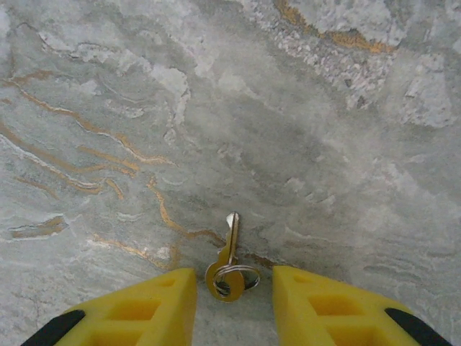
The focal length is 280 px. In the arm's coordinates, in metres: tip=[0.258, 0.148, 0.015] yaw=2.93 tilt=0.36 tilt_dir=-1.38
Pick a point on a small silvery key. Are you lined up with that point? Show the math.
Small silvery key: pixel (229, 254)
Going straight down, the gripper lands at: (234, 279)
Error right in the picture ≈ -0.002 m
Error up in the picture ≈ 0.009 m
Picture right, in the arm's axes = (cos(yaw), sin(yaw)) = (cos(2.93), sin(2.93)) = (-0.978, 0.210)
Picture up, in the arm's axes = (-sin(yaw), cos(yaw)) = (-0.210, -0.978)
Move = error right × picture right + error up × picture up = -0.002 × (-0.978, 0.210) + 0.009 × (-0.210, -0.978) = (0.000, -0.009) m
New position = tip + move = (0.258, 0.148) + (0.000, -0.009) = (0.258, 0.139) m
Length of the move = √(0.000² + (-0.009)²) = 0.009 m
Lined up (within 0.02 m)? 0.009 < 0.02, so yes
